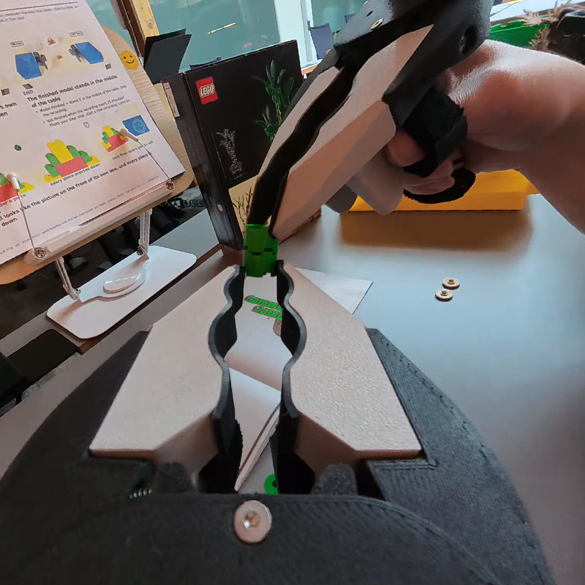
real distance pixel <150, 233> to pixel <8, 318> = 104.8 centimeters
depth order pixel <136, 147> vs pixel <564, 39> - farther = pixel <564, 39>
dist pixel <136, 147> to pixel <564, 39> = 82.0 centimeters
